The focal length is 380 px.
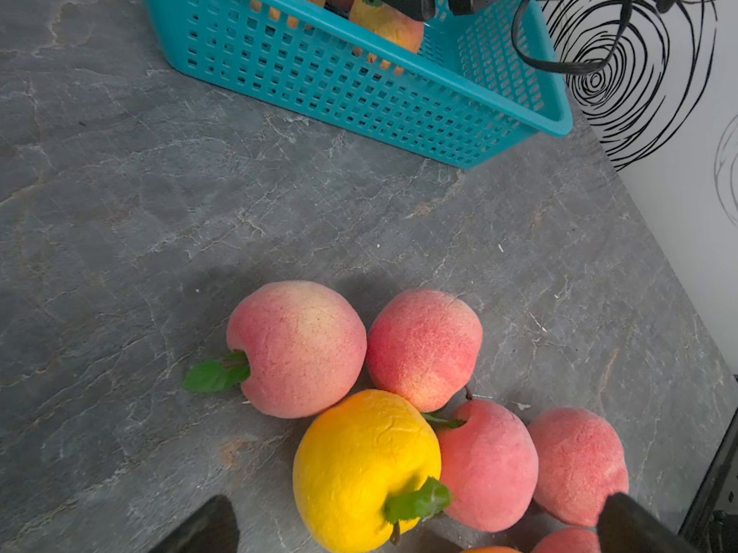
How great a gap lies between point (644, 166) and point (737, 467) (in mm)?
433

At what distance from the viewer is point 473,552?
0.716ft

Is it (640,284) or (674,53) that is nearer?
(640,284)

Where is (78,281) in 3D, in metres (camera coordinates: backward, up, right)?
(-0.232, -0.003, -0.157)

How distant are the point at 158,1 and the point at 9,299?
0.174 meters

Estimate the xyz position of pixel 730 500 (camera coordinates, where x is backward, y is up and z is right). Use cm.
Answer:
(-37.5, -24.0, 41.2)

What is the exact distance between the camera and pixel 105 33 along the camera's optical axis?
0.298 meters

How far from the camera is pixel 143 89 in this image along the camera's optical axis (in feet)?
0.963

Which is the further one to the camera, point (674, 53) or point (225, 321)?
point (674, 53)

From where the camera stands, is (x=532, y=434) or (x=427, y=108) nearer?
(x=532, y=434)

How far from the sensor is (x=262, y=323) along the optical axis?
0.200m

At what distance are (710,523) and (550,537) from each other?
10.17 inches

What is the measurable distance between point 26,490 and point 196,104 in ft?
0.790

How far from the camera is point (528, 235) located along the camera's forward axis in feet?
1.364

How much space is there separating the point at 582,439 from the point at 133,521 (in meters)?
0.273

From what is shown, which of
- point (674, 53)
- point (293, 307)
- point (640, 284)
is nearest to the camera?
point (293, 307)

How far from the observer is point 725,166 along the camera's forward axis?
19.70 inches

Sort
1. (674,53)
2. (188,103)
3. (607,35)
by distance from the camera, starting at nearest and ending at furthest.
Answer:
(188,103) < (674,53) < (607,35)

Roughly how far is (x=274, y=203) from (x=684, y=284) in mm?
656

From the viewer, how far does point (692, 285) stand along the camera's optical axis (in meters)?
0.564

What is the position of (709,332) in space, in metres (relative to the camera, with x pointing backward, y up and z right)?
(-0.556, -0.085, 0.559)

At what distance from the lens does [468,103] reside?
0.982 ft

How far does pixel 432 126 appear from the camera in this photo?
0.335 metres
